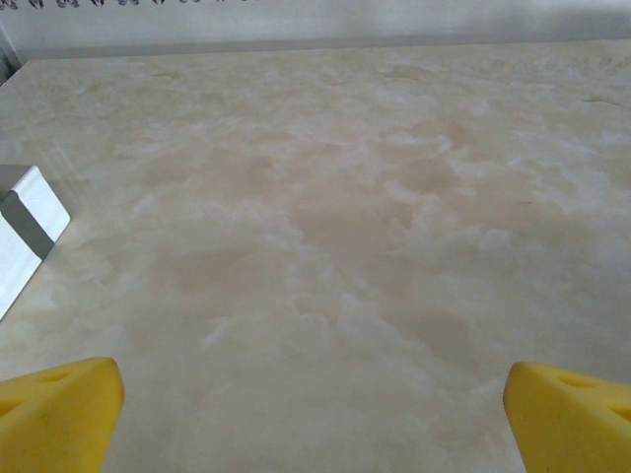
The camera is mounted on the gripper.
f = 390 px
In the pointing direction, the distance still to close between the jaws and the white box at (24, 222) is 105 mm.
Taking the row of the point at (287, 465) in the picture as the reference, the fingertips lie above it.
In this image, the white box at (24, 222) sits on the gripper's left.
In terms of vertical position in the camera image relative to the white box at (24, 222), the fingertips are further down.
